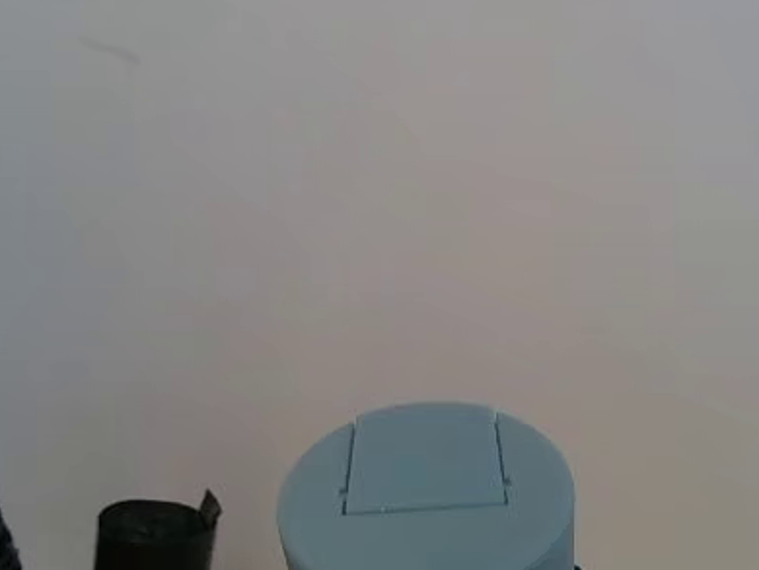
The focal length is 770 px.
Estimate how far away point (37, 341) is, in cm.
45.7
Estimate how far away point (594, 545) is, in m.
0.401
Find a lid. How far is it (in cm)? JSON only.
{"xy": [423, 516], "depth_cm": 11.2}
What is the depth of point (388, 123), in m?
0.374
